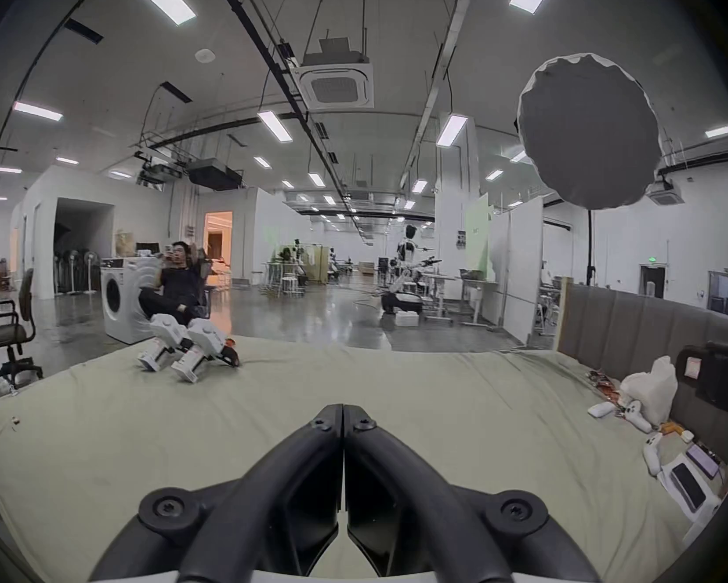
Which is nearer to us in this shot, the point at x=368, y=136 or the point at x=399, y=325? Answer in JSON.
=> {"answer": "point at x=399, y=325"}
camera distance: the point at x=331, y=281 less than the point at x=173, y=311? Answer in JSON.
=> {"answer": false}
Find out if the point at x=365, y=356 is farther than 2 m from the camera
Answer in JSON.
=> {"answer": false}
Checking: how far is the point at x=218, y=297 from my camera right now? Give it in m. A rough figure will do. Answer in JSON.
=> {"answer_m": 4.8}
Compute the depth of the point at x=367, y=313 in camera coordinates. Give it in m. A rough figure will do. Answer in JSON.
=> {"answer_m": 4.2}
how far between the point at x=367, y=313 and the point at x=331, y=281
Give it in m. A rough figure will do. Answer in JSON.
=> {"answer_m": 3.0}
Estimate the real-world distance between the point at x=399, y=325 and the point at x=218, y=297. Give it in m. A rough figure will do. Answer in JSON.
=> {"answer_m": 3.9}
